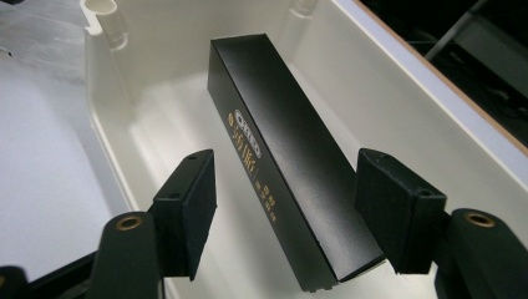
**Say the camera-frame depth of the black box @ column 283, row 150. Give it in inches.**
approximately 6.7 in

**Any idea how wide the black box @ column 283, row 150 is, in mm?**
approximately 68 mm

